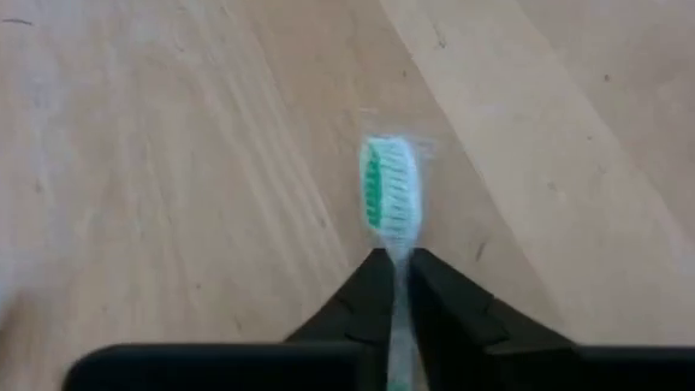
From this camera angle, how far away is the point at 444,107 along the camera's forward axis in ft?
0.430

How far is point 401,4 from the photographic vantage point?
0.489 feet

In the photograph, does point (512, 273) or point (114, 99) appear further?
point (114, 99)

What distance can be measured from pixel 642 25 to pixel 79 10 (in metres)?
0.219

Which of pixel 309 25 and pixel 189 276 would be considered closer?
pixel 189 276

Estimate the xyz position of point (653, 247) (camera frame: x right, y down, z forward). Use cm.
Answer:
(8.9, 1.5, 10.8)

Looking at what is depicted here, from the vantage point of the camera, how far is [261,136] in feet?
0.437

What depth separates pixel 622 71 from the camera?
0.426ft

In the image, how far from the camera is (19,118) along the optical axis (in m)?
0.145

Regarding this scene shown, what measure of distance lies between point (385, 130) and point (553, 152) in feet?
0.179

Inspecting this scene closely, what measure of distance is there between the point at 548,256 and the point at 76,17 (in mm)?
198

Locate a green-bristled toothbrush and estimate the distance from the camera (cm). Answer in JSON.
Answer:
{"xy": [390, 195], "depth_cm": 10.3}

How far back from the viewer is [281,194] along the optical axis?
0.125m

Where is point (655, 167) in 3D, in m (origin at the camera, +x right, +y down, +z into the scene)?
(0.096, -0.009, 0.117)

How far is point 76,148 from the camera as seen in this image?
0.138 meters

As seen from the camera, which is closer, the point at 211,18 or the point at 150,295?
the point at 150,295

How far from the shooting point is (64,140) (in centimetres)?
14.0

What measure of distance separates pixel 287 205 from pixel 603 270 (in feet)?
0.311
